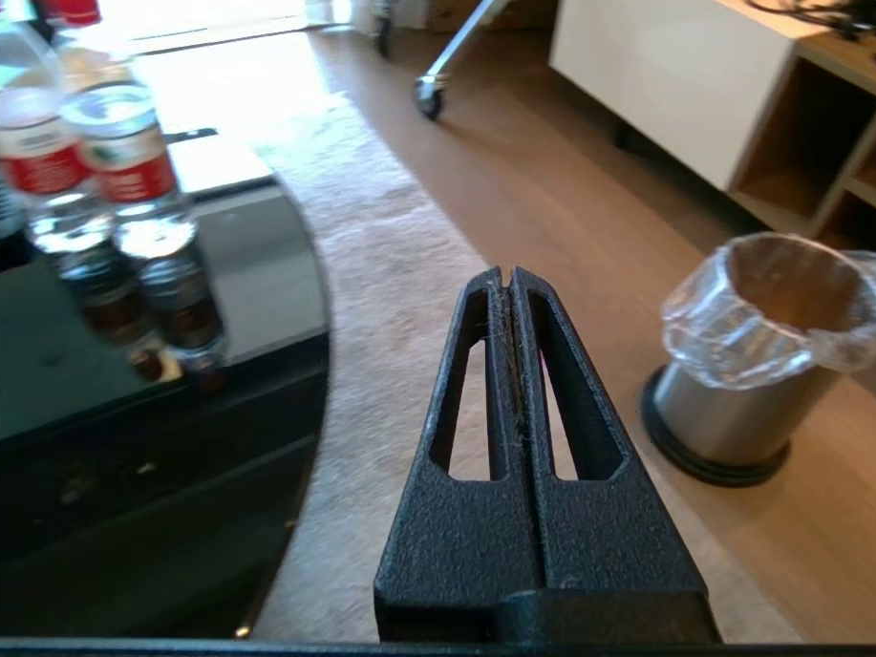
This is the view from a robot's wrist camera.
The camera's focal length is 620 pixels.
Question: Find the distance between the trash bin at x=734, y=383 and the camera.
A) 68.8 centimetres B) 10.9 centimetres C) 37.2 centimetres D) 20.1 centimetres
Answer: A) 68.8 centimetres

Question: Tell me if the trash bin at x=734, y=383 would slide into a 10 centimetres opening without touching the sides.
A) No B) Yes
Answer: A) No

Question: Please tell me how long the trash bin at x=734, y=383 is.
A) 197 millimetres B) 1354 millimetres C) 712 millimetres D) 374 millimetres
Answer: D) 374 millimetres

